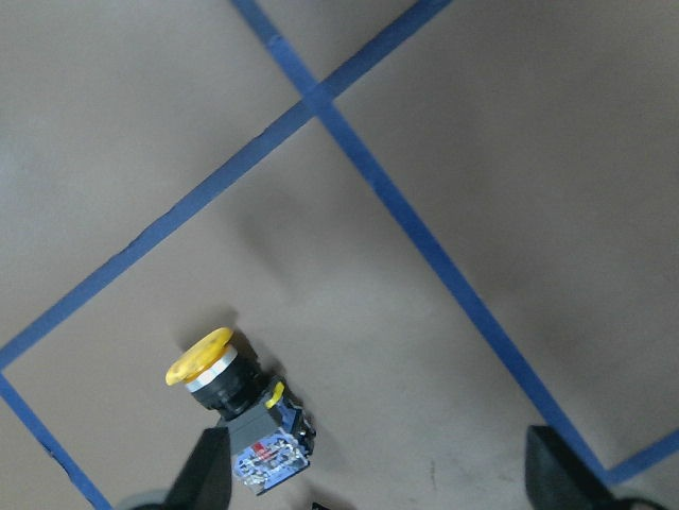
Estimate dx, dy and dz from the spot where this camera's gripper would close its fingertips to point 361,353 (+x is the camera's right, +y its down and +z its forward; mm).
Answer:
(-3, -10, 82)

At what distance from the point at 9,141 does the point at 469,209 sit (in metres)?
0.228

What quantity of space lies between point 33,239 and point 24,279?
0.022m

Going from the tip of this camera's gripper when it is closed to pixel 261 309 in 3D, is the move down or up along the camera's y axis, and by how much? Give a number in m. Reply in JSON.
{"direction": "up", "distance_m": 0.031}

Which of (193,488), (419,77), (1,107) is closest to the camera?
(193,488)

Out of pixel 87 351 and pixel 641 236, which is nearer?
pixel 641 236

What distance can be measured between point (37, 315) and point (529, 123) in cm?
26.2

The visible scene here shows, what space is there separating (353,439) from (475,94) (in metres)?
0.177

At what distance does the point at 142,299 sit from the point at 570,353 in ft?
0.692

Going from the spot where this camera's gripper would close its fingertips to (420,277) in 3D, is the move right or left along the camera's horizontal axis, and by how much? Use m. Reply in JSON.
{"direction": "right", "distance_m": 0.025}

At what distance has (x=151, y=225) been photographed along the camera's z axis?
242 millimetres

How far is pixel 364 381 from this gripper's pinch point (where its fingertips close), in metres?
0.084

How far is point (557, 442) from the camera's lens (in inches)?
5.22

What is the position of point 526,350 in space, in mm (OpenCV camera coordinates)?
(87, 45, 233)

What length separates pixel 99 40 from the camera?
230 millimetres

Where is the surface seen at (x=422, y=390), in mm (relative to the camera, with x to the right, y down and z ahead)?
(39, 67, 242)

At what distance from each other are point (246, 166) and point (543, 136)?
0.136 metres

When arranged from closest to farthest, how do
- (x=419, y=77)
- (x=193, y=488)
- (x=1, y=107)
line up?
1. (x=193, y=488)
2. (x=419, y=77)
3. (x=1, y=107)

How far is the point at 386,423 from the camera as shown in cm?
24.7

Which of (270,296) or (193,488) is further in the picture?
(270,296)

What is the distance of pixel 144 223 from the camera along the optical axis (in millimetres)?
242

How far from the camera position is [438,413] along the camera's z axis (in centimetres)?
24.3

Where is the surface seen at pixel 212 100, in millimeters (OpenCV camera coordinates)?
(-61, -72, 229)

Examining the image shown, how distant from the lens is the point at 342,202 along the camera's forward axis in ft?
0.757

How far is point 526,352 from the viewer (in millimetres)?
234

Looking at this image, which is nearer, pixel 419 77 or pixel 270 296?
pixel 419 77

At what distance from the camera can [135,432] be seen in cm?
26.3
